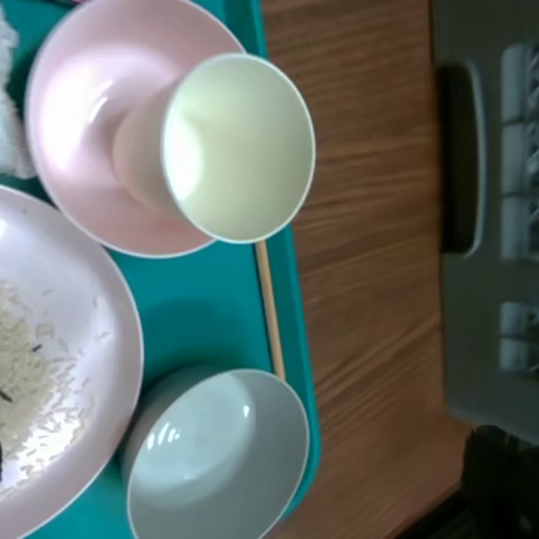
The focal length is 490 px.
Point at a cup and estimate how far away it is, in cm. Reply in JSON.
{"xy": [213, 144], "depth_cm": 27.3}
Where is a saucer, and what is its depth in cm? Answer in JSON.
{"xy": [123, 45], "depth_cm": 23.9}
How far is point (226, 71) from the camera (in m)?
0.205
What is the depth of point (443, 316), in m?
0.437
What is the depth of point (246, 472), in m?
0.334
